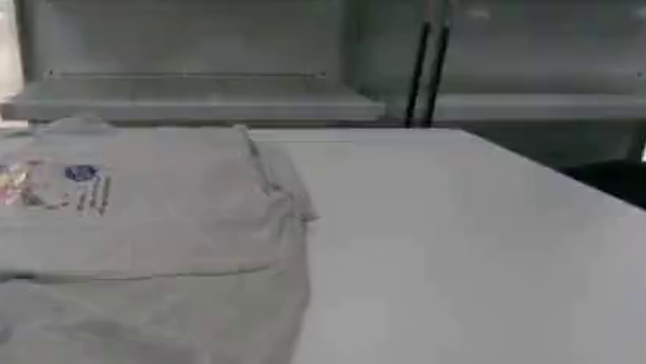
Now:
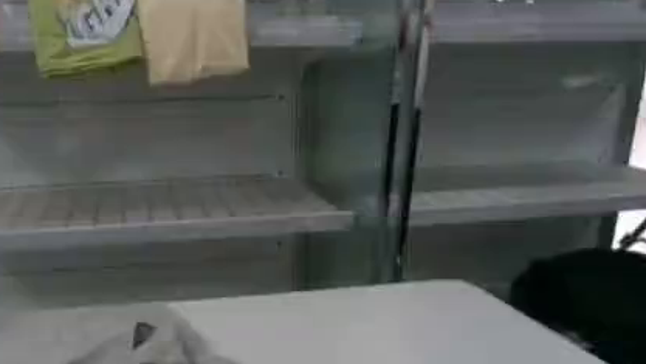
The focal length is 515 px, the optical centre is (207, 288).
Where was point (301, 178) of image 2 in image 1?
[341, 80]
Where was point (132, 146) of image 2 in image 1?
[190, 40]
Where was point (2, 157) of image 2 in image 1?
[73, 44]
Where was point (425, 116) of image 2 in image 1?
[469, 24]
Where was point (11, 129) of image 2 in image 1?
[82, 18]
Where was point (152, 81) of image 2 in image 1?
out of view
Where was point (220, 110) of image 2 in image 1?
[273, 9]
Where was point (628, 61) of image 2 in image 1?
out of view
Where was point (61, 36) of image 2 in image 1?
out of view
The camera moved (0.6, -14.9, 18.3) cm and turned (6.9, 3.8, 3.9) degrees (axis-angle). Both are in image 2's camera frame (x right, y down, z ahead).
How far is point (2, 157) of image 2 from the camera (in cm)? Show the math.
In image 1: (73, 44)
Lens distortion: small
Corrected for the turn = (73, 44) rotated by (-6.9, -3.8, -3.9) degrees = (29, 122)
Disparity in y = 122 − 157 = -35 px
Pixels from centre = 122 − 288 = -166 px
Depth = (focal length × move down − pixels from centre × move ahead) ÷ disparity = (515 × (-14.9) − (-166) × 18.3) ÷ (-35) = (-7673.5 − (-3037.8)) ÷ (-35) = -4635.7 ÷ (-35) = 132.4 cm
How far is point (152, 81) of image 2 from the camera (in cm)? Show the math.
In image 1: out of view, so can't triangulate
Depth ≈ 92.5 cm
